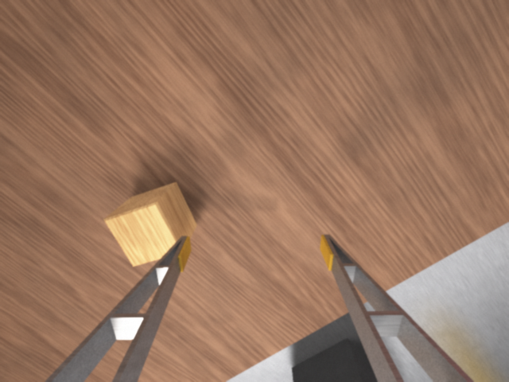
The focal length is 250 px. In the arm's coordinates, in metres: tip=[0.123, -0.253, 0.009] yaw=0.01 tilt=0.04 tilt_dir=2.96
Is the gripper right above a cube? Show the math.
Cube: at (151, 224)
Where the gripper would land: (257, 206)
Offset right in the picture ≈ -0.072 m
Offset up in the picture ≈ 0.006 m (measured parallel to the ground, though from here the point appears below the landing spot)
Picture right, in the arm's axes = (cos(yaw), sin(yaw)) = (cos(0.01), sin(0.01)) = (1.000, 0.010)
Picture up, in the arm's axes = (-sin(yaw), cos(yaw)) = (-0.010, 1.000)
Move = offset right × picture right + offset up × picture up = -0.072 × (1.000, 0.010) + 0.006 × (-0.010, 1.000) = (-0.072, 0.005) m
Target = tip + move = (0.123, -0.253) + (-0.072, 0.005) = (0.051, -0.248) m
Distance to move = √((-0.072)² + 0.005²) = 0.072 m
Lined up (within 0.02 m)? 0.072 ≥ 0.02, so no
